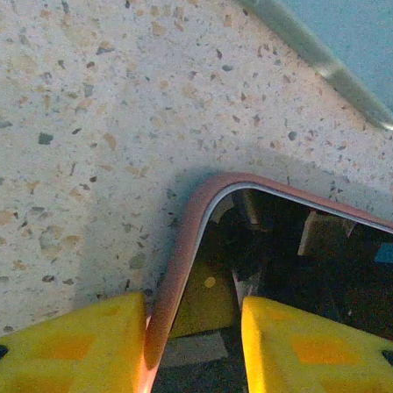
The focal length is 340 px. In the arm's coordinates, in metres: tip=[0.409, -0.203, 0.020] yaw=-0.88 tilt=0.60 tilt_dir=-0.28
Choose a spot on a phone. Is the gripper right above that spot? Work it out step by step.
Phone: pixel (329, 278)
Where the gripper would land: (193, 314)
Error right in the image ≈ 0.050 m
Error up in the image ≈ 0.001 m
Image right, in the arm's axes = (cos(yaw), sin(yaw)) = (cos(-0.88), sin(-0.88)) = (0.637, -0.771)
Image up, in the arm's axes = (-sin(yaw), cos(yaw)) = (0.771, 0.637)
Move = error right · image right + error up · image up = 0.050 · (0.637, -0.771) + 0.001 · (0.771, 0.637) = (0.033, -0.038) m
Target = tip + move = (0.409, -0.203) + (0.033, -0.038) = (0.442, -0.241) m
Distance to move = √(0.033² + (-0.038)²) = 0.050 m
Lined up (within 0.02 m)? 0.050 ≥ 0.02, so no
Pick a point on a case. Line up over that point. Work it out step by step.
Case: pixel (364, 40)
Where the gripper would land: (193, 314)
Error right in the image ≈ 0.069 m
Error up in the image ≈ 0.080 m
Image right, in the arm's axes = (cos(yaw), sin(yaw)) = (cos(-0.88), sin(-0.88)) = (0.637, -0.771)
Image up, in the arm's axes = (-sin(yaw), cos(yaw)) = (0.771, 0.637)
Move = error right · image right + error up · image up = 0.069 · (0.637, -0.771) + 0.080 · (0.771, 0.637) = (0.106, -0.002) m
Target = tip + move = (0.409, -0.203) + (0.106, -0.002) = (0.515, -0.205) m
Distance to move = √(0.106² + (-0.002)²) = 0.106 m
Lined up to begin with (within 0.02 m)? 0.106 ≥ 0.02, so no
